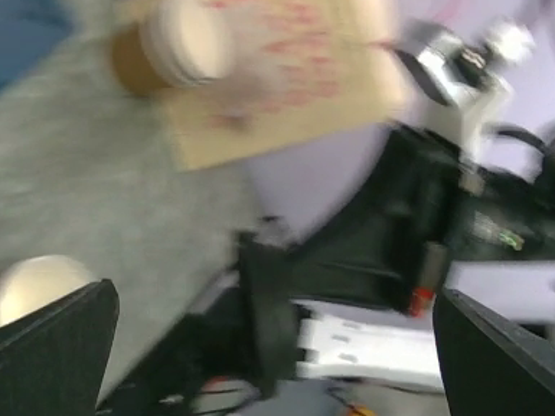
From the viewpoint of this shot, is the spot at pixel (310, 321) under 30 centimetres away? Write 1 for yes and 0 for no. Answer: 0
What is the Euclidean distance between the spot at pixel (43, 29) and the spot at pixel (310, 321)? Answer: About 39.2 centimetres
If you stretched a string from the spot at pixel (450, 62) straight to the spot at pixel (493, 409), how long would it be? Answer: About 22.4 centimetres
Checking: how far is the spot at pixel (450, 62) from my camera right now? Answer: About 28.9 centimetres
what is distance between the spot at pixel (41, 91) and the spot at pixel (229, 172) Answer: About 31.6 centimetres
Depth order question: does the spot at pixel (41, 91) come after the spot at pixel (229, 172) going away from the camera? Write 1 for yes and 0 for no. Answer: 0
